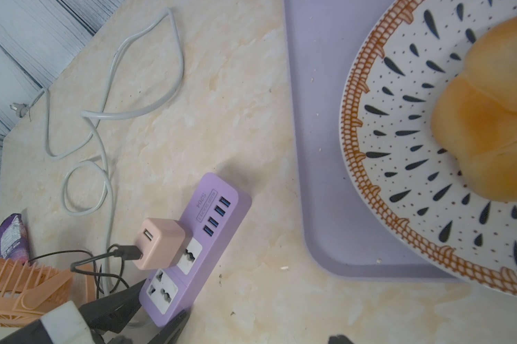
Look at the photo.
Going by the picture, should the orange desk fan be shifted left or right to make it less off-centre?
1) left 2) right
2
If the image is read out row by row starting from the top, is the yellow bun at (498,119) reached before the orange desk fan?
1) yes 2) no
1
Would the yellow bun survive a crop that discards the right half of the image?
1) yes 2) no
2
Suppose the right side of the image were blacked out. Would the orange desk fan be hidden?
1) no 2) yes
1
If the camera may only move in a straight line, which of the yellow bun or the orange desk fan is the longer trip to bump?
1) the yellow bun 2) the orange desk fan
2
Does the yellow bun fall short of being as close to the camera as the orange desk fan?
1) no 2) yes
1
